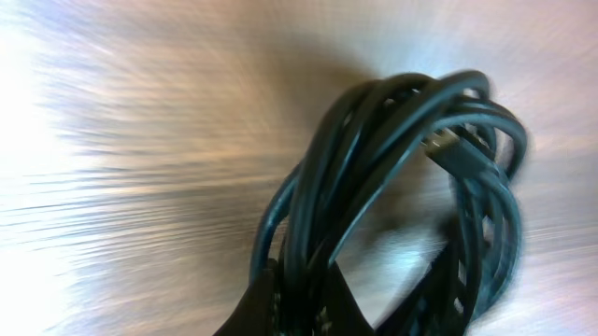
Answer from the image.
Give the depth of the spot at pixel (553, 134) relative to the camera. Use a full sentence. Answer: The distance from the camera to the spot at pixel (553, 134) is 19.0 centimetres.
I'm checking: the spot at pixel (452, 32) further than 19 centimetres from the camera? Answer: No.
Estimate the distance between the camera and the spot at pixel (431, 305). Use a full sentence. Answer: By my estimate, the spot at pixel (431, 305) is 13.5 centimetres from the camera.
